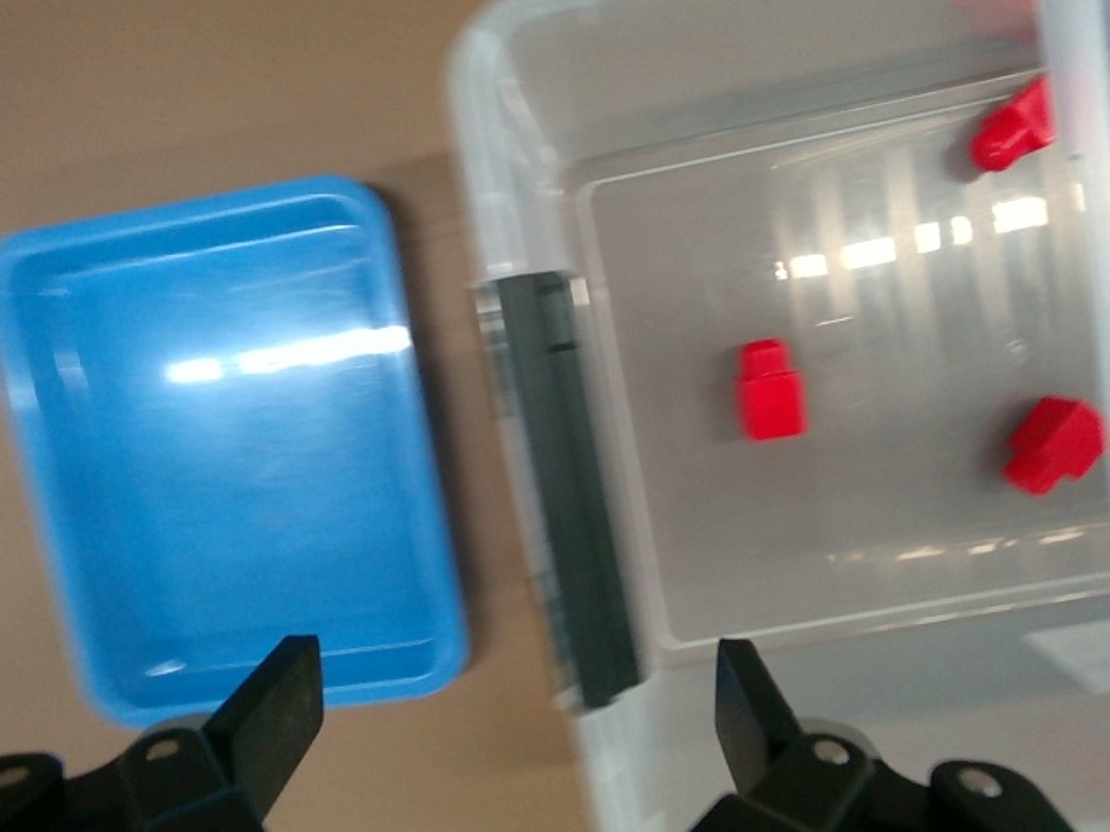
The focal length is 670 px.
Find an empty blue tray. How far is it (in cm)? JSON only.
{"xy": [224, 453], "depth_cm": 45.1}
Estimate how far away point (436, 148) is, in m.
0.419
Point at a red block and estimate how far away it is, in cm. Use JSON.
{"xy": [769, 385], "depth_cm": 38.5}
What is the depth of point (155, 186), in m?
0.431
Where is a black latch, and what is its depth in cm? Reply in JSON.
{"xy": [566, 505], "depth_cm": 26.4}
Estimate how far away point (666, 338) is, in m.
0.426
